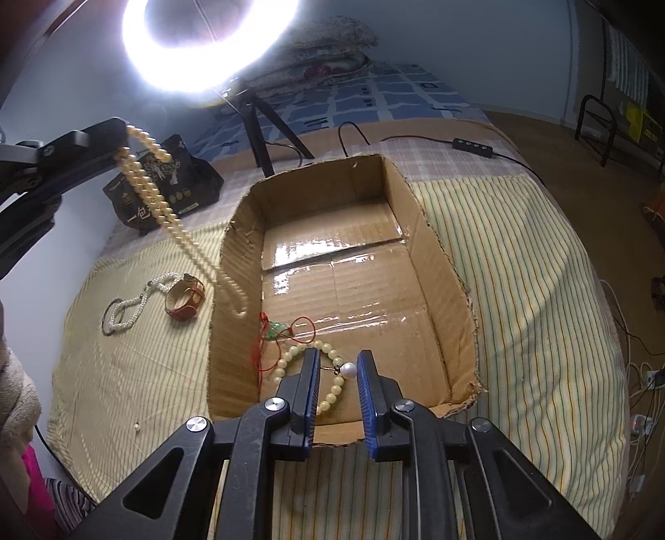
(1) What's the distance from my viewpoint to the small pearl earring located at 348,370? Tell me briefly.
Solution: 192 millimetres, roughly.
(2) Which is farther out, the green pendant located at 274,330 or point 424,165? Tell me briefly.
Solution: Point 424,165 is the farther one.
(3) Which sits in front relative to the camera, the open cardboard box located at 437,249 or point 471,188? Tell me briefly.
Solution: The open cardboard box located at 437,249, by the look of it.
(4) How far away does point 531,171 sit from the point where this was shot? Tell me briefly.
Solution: Around 286 millimetres.
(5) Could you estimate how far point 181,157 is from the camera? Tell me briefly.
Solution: Approximately 329 millimetres.
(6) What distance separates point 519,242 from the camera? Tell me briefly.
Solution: 219 millimetres from the camera.
